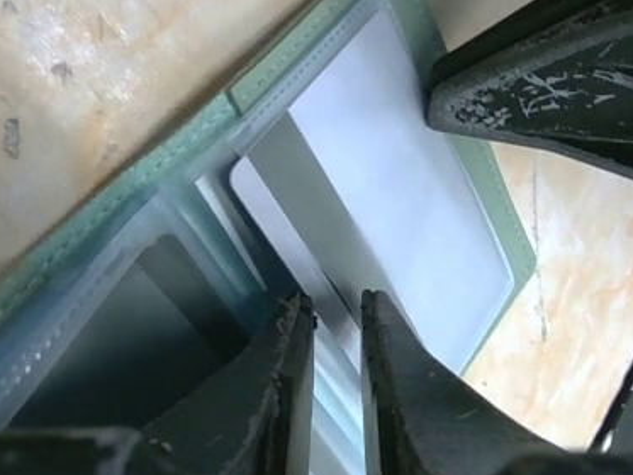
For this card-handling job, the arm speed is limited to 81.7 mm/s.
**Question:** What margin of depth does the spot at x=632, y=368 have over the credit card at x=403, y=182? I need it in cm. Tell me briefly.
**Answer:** 11.5 centimeters farther.

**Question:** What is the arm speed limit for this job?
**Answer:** 81.7 mm/s

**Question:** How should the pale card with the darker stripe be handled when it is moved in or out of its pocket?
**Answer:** It should be held lightly near its edge and slid along the pocket without bending.

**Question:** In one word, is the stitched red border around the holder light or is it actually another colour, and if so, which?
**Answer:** Green

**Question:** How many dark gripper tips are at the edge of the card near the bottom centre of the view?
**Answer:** There are two dark gripper tips there.

